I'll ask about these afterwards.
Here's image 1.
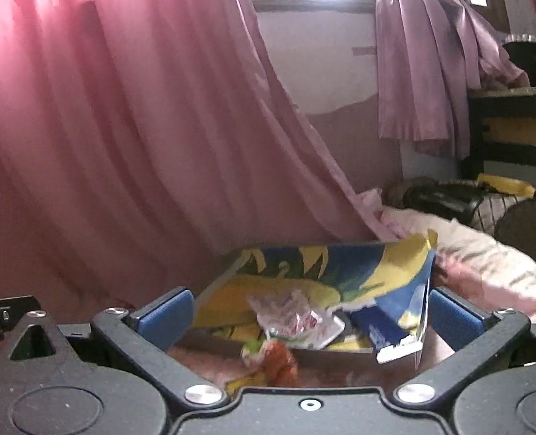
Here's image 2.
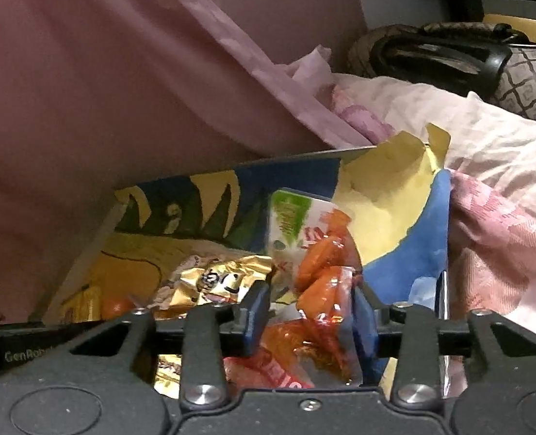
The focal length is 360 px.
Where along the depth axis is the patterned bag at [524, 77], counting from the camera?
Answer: It's 25.6 cm away.
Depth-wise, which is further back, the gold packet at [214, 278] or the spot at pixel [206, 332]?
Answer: The gold packet at [214, 278] sits farther back.
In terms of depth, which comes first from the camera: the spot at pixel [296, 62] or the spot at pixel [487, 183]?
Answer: The spot at pixel [487, 183] is the nearer one.
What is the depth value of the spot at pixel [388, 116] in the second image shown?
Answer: Estimated at 29.6 cm.
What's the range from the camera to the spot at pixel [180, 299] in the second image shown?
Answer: It's roughly 21.3 cm from the lens.
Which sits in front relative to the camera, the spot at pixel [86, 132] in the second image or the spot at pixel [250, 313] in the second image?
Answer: That would be the spot at pixel [250, 313] in the second image.
